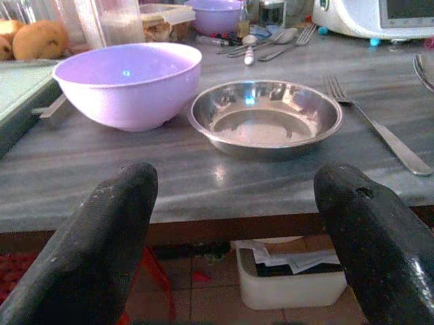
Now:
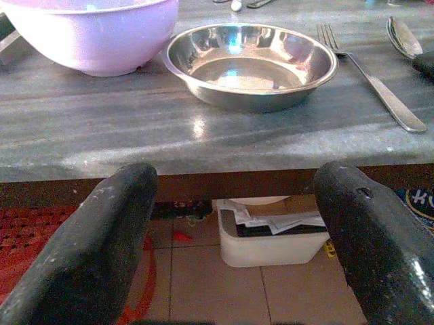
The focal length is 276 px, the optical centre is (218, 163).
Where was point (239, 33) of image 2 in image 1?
[253, 89]
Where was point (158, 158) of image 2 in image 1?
[186, 205]
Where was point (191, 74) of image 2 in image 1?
[212, 128]
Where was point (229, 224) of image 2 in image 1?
[248, 263]
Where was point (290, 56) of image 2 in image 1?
[300, 108]
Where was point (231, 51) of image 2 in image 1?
[247, 104]
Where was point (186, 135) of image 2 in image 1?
[210, 184]
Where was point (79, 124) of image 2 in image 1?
hidden
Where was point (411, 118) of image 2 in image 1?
[416, 161]
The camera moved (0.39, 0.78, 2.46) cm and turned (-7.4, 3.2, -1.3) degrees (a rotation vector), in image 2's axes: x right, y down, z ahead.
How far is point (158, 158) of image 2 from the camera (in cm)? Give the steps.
Same point in image 1: (186, 205)
Lens distortion: small
Corrected for the turn = (186, 205) rotated by (7.4, -3.2, 1.3) degrees = (170, 168)
Shift in x = 170 - 158 = 12 px
Pixels from centre = 170 - 218 = -48 px
Depth = (focal length · move right - pixels from centre · move ahead) / shift = (276 · 0.39 - (-48) · 2.46) / 12 = (107.64 - (-118.08)) / 12 = 225.72 / 12 = 18.8 cm
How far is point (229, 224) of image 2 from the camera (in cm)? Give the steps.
Same point in image 1: (248, 263)
Lens distortion: small
Corrected for the turn = (248, 263) rotated by (7.4, -3.2, 1.3) degrees = (230, 224)
Shift in x = 230 - 229 = 1 px, too small to triangulate
Depth ≈ 70.5 cm
